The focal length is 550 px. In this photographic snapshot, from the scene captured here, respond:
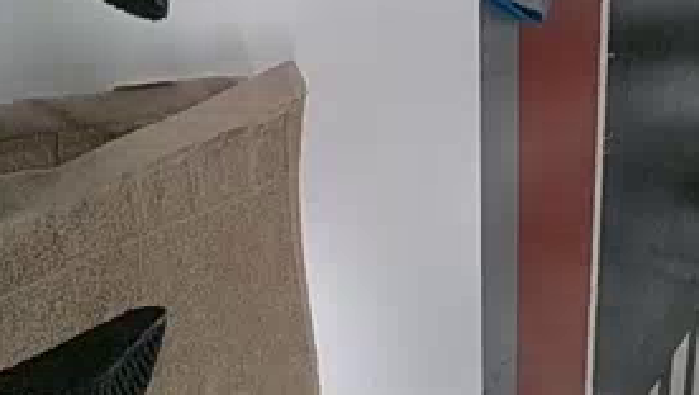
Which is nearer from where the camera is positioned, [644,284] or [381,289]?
[381,289]

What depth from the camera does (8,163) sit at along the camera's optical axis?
22.2cm

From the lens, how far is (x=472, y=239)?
0.455m

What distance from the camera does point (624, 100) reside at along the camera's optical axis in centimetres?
300.9

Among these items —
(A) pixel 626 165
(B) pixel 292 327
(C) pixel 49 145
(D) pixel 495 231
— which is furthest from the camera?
(A) pixel 626 165

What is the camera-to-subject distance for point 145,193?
0.255 metres

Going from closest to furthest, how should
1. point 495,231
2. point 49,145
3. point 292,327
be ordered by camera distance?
point 49,145 < point 292,327 < point 495,231

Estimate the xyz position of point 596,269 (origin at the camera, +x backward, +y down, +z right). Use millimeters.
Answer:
(-3044, 410, 1403)

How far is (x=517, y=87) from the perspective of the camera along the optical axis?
6.931ft

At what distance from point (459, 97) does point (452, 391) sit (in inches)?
9.71

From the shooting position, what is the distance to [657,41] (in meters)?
3.333

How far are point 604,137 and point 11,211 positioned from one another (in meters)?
3.070

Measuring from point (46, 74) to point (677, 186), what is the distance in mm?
4771

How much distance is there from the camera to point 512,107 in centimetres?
209.7

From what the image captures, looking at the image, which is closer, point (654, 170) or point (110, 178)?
point (110, 178)

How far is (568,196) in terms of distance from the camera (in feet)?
8.578

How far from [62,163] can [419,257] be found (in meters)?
0.252

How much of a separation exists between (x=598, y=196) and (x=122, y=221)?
3.038m

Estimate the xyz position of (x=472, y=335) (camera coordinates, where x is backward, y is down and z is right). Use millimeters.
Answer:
(-477, 119, 107)

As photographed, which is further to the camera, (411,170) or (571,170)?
(571,170)

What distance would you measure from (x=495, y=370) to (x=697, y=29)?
11.160ft

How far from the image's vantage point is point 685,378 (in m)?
5.265

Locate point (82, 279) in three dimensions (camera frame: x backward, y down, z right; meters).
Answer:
(-0.243, 0.035, -0.113)
